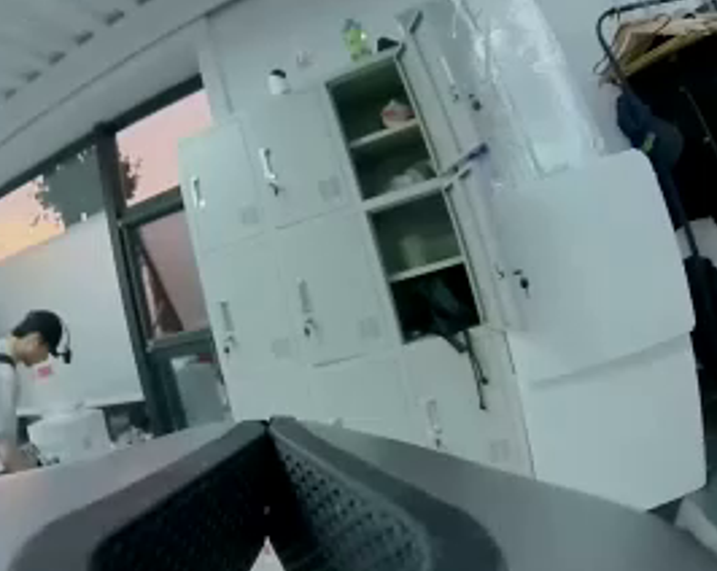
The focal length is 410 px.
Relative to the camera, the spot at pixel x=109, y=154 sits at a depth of 2148mm.
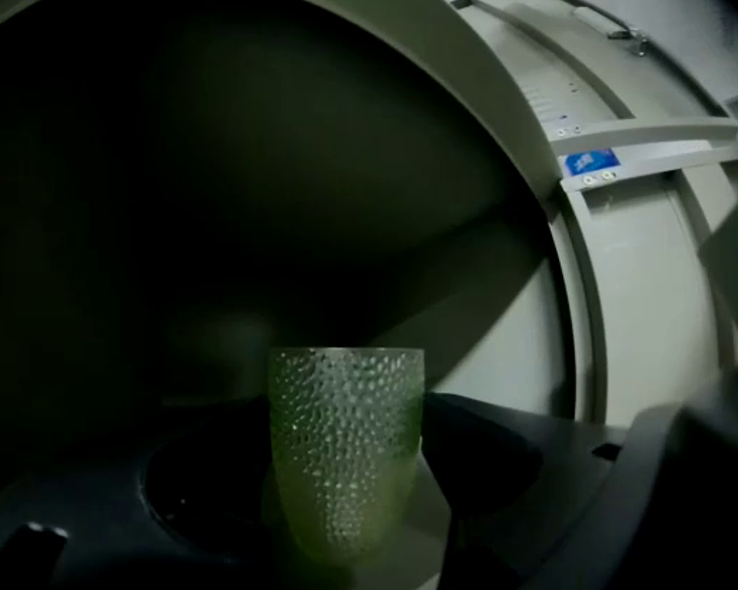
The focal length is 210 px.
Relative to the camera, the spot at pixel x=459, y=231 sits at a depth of 238mm.
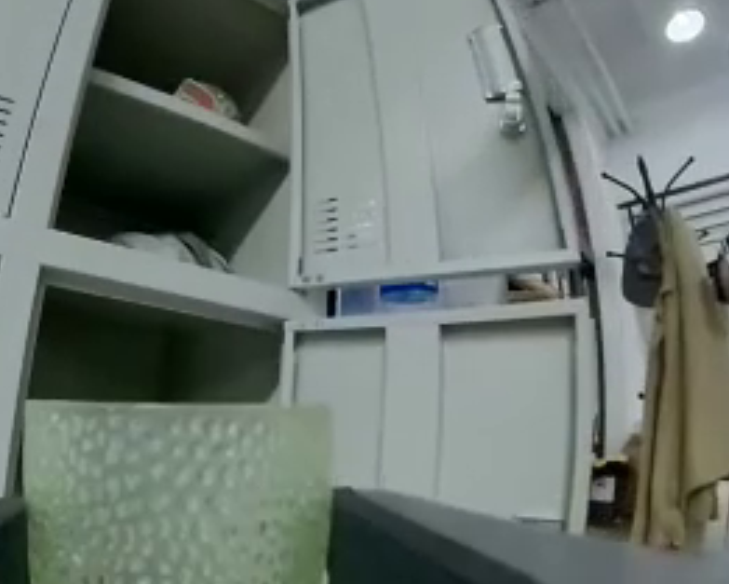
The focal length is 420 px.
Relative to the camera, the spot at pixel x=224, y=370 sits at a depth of 557mm.
